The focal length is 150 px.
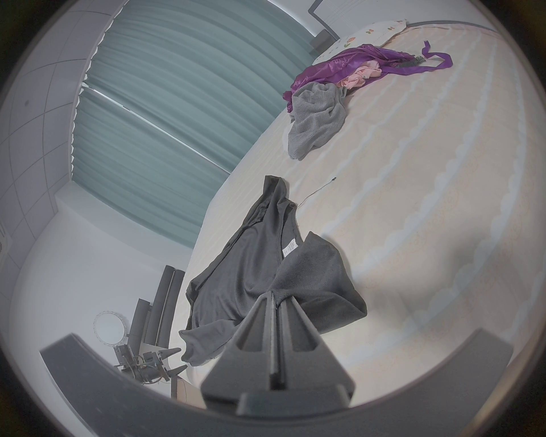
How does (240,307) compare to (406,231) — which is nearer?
(406,231)

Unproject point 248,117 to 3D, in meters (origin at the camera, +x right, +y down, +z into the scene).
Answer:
(-0.242, -1.009, 1.291)

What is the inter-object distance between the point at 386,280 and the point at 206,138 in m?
1.75

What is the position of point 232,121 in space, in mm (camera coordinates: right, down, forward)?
(-405, -970, 1299)

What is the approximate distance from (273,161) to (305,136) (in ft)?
0.73

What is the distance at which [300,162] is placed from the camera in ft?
1.19

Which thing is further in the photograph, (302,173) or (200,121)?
(200,121)

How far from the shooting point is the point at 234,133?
1.37 meters

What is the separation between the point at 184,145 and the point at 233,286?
1675 millimetres

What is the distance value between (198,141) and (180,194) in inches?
31.19

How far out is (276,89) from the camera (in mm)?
1153

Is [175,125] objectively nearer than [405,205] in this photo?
No

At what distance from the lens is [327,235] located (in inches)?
7.92

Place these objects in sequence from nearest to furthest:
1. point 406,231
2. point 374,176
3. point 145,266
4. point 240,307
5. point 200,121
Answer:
point 406,231 < point 374,176 < point 240,307 < point 200,121 < point 145,266

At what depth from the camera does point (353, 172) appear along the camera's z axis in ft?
0.70

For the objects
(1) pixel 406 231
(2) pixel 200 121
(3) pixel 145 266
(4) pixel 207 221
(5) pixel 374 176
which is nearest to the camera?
(1) pixel 406 231

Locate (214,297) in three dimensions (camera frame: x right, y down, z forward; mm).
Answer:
(-168, 232, 380)

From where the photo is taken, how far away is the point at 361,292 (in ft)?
0.42

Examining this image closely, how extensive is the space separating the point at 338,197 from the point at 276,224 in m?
0.14

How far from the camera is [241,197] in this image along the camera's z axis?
64.0 centimetres

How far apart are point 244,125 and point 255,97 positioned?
0.30 meters

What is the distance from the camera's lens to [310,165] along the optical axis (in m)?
0.32

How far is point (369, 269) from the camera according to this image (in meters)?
0.13
